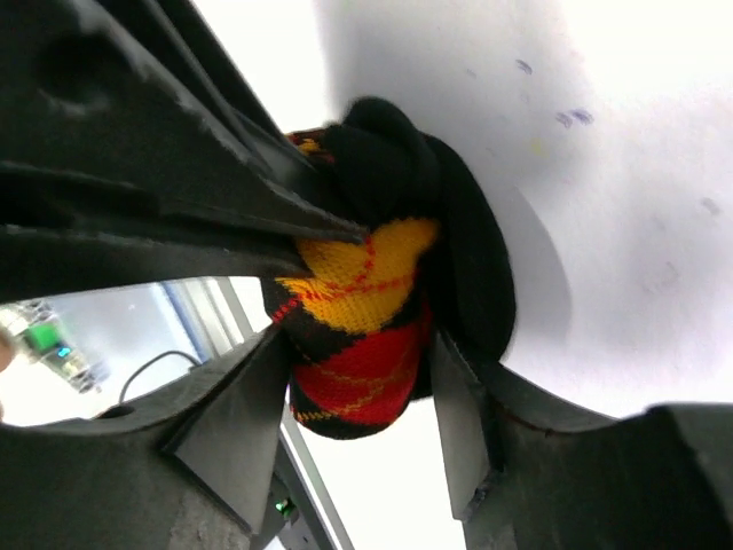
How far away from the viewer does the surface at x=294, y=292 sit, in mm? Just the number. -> 111
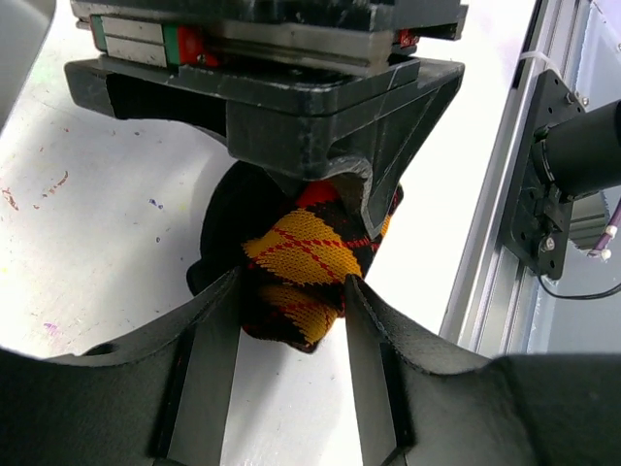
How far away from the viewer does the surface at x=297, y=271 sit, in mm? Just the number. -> 145
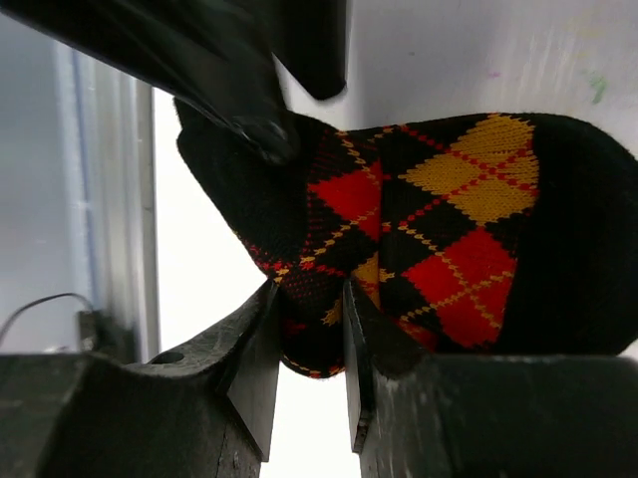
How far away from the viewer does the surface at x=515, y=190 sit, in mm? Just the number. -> 117
